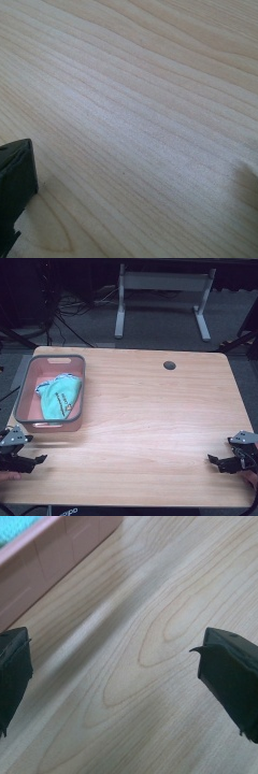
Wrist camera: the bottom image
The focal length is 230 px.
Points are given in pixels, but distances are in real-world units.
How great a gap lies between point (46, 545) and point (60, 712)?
87mm

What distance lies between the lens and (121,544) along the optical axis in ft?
0.55

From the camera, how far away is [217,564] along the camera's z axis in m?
0.17

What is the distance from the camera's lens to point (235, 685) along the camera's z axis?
0.09m

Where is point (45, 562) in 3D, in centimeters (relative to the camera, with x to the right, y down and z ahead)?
(-4.6, -4.5, 12.3)

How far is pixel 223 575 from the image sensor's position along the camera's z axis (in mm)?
165

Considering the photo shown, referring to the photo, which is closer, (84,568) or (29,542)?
(29,542)

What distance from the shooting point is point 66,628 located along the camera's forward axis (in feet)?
0.46

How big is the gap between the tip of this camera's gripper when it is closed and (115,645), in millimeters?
27

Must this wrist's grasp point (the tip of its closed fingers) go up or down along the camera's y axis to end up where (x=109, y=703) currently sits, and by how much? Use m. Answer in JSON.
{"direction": "down", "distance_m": 0.030}

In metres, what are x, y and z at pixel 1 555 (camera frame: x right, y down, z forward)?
(-0.054, -0.038, 0.092)

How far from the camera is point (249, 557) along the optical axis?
0.17 metres

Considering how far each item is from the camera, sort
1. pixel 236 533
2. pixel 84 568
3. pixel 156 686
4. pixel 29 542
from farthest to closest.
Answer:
pixel 236 533 > pixel 84 568 > pixel 156 686 > pixel 29 542

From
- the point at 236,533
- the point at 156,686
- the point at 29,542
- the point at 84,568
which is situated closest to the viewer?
the point at 29,542

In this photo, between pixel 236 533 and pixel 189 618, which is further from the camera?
pixel 236 533

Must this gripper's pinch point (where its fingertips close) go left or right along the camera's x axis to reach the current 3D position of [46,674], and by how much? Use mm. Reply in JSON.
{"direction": "left", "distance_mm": 42}

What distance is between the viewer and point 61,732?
0.12m

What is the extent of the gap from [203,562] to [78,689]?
121 mm

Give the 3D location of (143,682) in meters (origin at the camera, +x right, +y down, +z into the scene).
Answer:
(0.008, 0.021, 0.132)

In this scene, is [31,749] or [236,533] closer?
[31,749]

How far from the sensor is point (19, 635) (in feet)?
0.30

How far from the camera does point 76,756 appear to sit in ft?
0.38

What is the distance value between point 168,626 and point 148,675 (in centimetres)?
3.4

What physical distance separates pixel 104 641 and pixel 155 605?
40 mm

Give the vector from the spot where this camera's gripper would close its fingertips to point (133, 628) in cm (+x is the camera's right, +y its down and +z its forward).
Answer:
(0.7, -1.2, 3.2)

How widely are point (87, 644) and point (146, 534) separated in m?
0.10

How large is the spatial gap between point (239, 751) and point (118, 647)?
8.1cm
